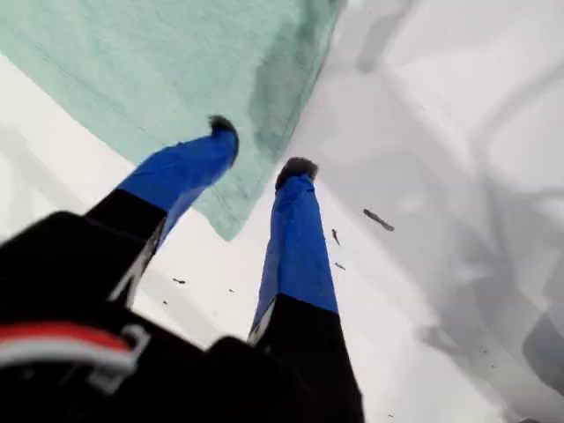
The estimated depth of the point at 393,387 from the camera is 22.2 centimetres.
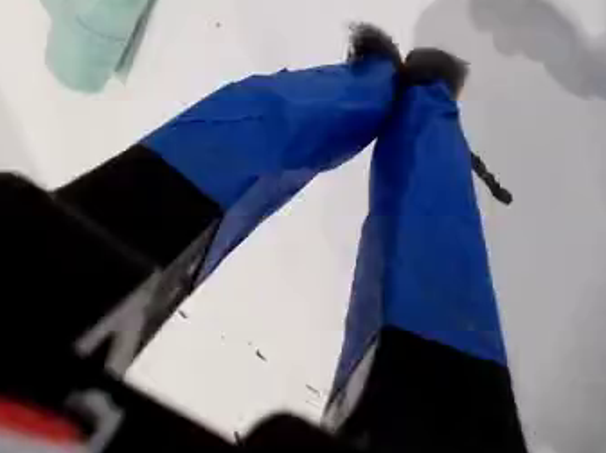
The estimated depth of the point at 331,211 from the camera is 23.3 centimetres.
